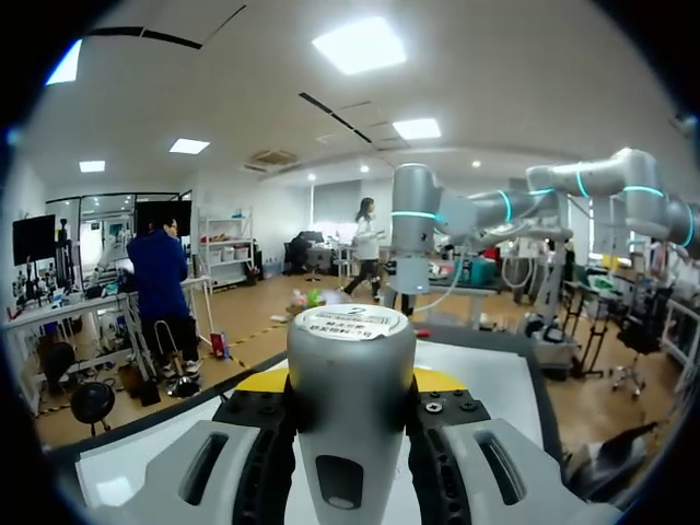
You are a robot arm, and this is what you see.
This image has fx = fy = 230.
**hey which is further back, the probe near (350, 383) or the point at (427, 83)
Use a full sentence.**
Seen from the camera, of the probe near (350, 383) and the point at (427, 83) the further one is the point at (427, 83).

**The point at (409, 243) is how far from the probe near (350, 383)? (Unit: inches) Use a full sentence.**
The segment joining the probe near (350, 383) and the point at (409, 243) has a length of 17.3 in.

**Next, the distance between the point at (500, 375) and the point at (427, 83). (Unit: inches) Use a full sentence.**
The distance from the point at (500, 375) to the point at (427, 83) is 98.9 in.

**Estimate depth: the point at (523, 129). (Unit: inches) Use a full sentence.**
Measured from the camera, the point at (523, 129) is 83.0 in away.

